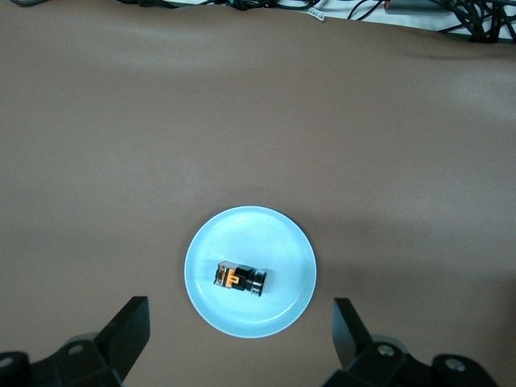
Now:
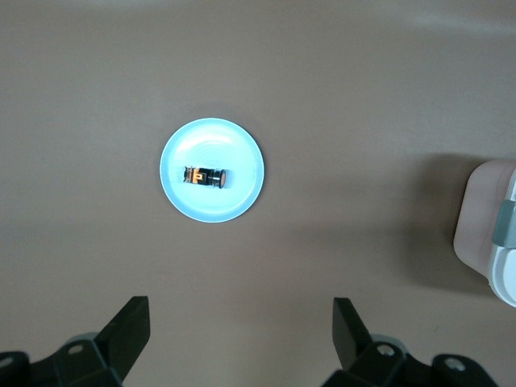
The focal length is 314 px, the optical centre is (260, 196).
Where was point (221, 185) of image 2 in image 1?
[261, 292]
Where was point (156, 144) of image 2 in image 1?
[183, 229]
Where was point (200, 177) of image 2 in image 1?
[236, 281]
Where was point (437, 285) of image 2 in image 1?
out of view
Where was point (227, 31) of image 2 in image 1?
[285, 106]
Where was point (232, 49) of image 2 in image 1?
[289, 126]
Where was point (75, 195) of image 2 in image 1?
[74, 281]
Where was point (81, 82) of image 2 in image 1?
[105, 148]
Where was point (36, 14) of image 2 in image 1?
[68, 69]
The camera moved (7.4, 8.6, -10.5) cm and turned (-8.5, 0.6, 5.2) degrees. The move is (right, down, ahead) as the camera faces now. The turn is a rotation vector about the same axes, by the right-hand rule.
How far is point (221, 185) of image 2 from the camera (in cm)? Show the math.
In image 1: (261, 292)
Lens distortion: small
Corrected for the turn = (261, 292) rotated by (8.5, -0.6, -5.2) degrees = (264, 243)
Parallax in y = 243 - 185 = 58 px
Pixels from centre = 243 - 196 = 47 px
Depth = (focal length * move down - pixels from centre * move ahead) / parallax = (314 * 8.6 - 47 * (-10.5)) / 58 = (2700.4 - (-493.5)) / 58 = 3193.9 / 58 = 55.1 cm
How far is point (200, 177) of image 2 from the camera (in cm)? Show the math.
In image 1: (236, 281)
Lens distortion: small
Corrected for the turn = (236, 281) rotated by (8.5, -0.6, -5.2) degrees = (239, 235)
Parallax in y = 235 - 177 = 58 px
Pixels from centre = 235 - 196 = 39 px
Depth = (focal length * move down - pixels from centre * move ahead) / parallax = (314 * 8.6 - 39 * (-10.5)) / 58 = (2700.4 - (-409.5)) / 58 = 3109.9 / 58 = 53.6 cm
